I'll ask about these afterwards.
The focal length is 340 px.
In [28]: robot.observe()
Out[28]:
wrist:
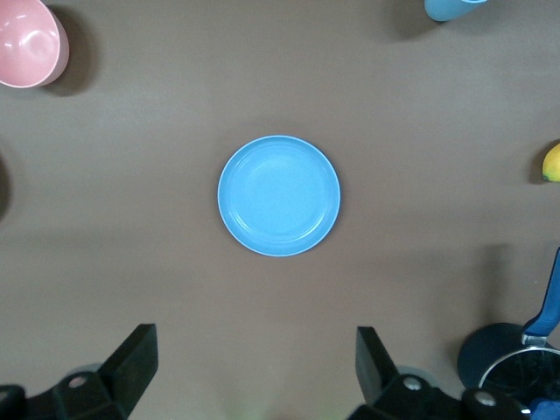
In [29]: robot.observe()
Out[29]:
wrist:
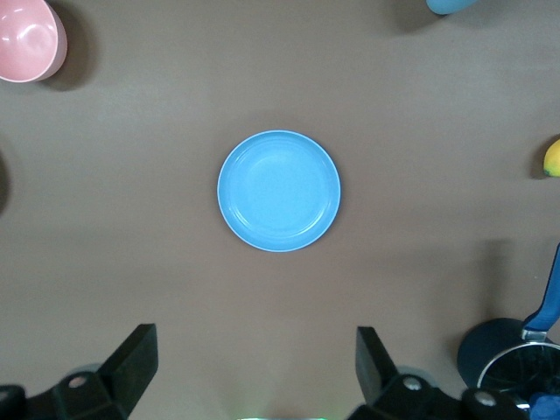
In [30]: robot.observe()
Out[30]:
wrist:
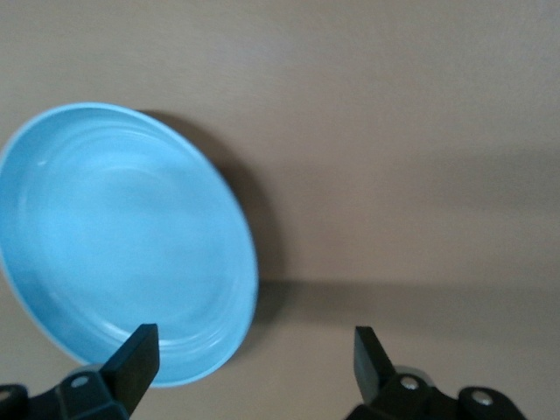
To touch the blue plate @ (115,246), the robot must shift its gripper 11.0 cm left, 2.5 cm up and 8.5 cm forward.
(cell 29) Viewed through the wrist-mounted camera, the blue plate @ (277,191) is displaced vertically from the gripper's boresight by 4.6 cm up.
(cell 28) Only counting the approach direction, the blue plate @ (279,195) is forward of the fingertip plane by 41.5 cm.
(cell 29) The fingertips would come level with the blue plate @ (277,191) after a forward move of 41.4 cm.
